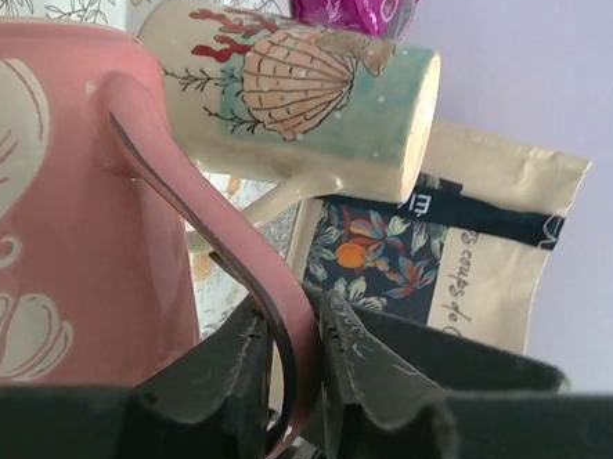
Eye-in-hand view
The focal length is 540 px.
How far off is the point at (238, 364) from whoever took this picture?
3.5 in.
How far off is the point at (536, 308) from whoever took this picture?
30.1 in.
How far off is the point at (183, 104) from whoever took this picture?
10.0 in.
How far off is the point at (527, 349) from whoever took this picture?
31.0 in.
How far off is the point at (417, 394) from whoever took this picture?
3.0 in.
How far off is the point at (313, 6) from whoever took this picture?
16.0 in.
